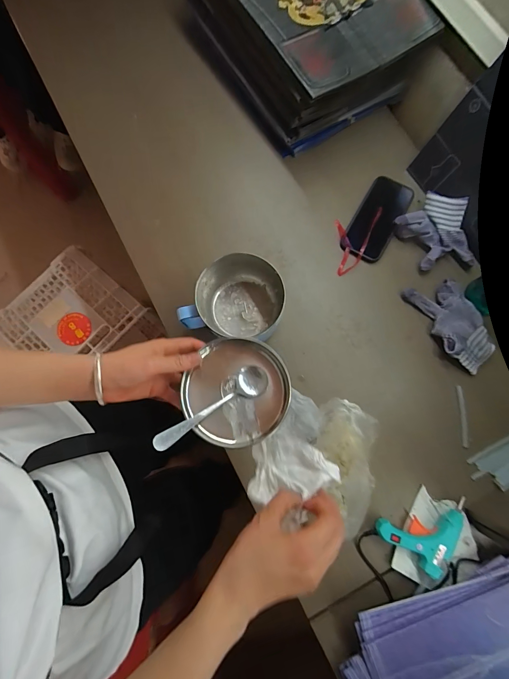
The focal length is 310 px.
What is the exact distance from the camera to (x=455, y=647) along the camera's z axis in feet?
1.492

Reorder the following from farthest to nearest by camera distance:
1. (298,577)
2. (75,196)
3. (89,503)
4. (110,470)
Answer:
1. (75,196)
2. (110,470)
3. (89,503)
4. (298,577)

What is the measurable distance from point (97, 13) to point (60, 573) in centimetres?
132.8

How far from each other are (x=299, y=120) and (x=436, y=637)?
848 millimetres

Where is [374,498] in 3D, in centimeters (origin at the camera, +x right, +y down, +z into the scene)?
(19.5, 25.7, 50.1)

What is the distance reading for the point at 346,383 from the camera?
1.773 ft

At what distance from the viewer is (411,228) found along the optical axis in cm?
55.9

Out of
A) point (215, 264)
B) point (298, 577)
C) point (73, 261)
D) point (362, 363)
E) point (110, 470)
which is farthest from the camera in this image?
point (73, 261)

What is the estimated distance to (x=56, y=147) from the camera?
4.384ft

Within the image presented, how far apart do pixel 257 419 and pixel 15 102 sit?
1.679 m

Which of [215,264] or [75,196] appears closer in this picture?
[215,264]

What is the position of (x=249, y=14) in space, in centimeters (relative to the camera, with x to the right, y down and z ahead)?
(-0.8, -52.8, 50.3)

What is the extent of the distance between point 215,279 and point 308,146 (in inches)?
13.78

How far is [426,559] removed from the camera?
46.4cm

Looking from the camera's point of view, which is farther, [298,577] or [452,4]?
[452,4]

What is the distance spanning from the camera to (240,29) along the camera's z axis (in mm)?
559

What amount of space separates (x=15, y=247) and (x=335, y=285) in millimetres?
2078

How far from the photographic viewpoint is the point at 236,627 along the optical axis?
0.271m

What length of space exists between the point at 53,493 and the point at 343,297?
0.502 meters

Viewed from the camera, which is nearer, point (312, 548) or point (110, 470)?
point (312, 548)

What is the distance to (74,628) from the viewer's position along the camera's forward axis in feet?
0.960

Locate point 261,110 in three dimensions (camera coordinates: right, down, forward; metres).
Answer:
(0.015, -0.468, 0.633)

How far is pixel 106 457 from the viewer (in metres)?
0.426
